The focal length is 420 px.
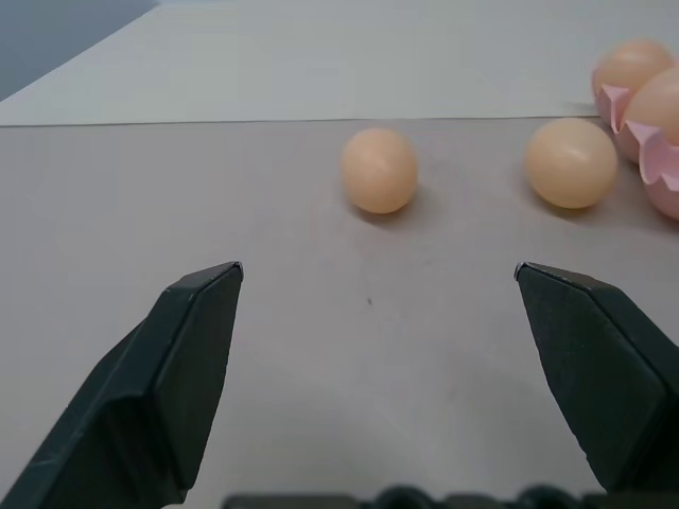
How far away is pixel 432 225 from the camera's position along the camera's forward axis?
20.5 cm

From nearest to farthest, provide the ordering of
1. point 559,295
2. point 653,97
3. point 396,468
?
1. point 559,295
2. point 396,468
3. point 653,97

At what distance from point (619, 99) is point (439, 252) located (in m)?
0.15

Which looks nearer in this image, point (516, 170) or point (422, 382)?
point (422, 382)

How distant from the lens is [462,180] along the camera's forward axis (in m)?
0.23

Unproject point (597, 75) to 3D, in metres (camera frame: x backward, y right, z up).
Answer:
(-0.250, 0.156, 0.110)

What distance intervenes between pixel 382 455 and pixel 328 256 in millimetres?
95

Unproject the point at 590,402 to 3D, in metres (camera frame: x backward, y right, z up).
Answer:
(-0.074, 0.045, -0.026)

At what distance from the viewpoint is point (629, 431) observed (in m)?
0.07

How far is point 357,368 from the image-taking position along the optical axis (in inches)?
5.78

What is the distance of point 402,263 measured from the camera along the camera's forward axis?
18.7 centimetres

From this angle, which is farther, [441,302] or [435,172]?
[435,172]

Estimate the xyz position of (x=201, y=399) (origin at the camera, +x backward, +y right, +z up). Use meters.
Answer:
(-0.073, -0.024, -0.025)

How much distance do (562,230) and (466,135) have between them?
97 mm

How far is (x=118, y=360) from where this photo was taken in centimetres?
6.4

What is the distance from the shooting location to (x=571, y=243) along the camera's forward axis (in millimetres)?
186

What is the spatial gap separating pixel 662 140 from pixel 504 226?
87 millimetres

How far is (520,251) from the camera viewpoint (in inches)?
7.33

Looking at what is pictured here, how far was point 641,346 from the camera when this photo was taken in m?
0.07

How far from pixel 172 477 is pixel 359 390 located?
80 millimetres

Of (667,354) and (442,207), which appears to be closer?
(667,354)

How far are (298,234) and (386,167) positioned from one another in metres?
0.05

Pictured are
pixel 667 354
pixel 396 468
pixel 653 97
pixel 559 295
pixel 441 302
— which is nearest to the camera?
pixel 667 354
